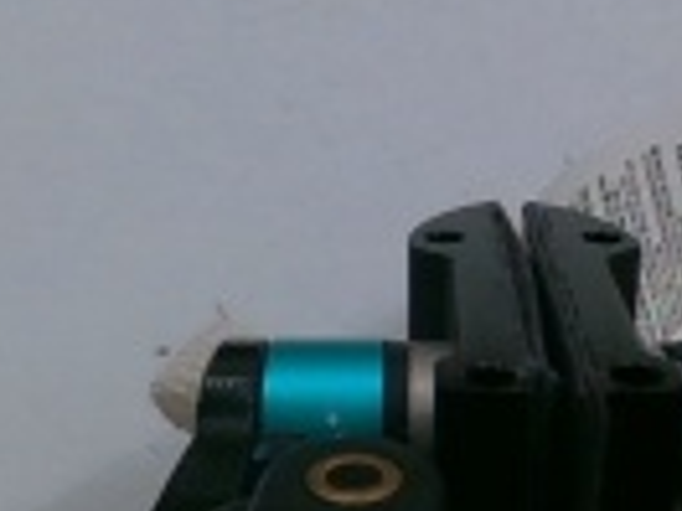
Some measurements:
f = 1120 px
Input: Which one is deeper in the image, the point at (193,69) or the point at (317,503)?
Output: the point at (193,69)
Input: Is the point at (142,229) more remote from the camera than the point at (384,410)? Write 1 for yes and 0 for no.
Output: 1
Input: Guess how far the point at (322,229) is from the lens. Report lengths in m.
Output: 0.185 m
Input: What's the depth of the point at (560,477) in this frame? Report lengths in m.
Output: 0.080 m
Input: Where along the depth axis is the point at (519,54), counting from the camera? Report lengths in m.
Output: 0.206 m
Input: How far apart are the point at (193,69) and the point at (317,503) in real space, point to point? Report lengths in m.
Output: 0.148 m
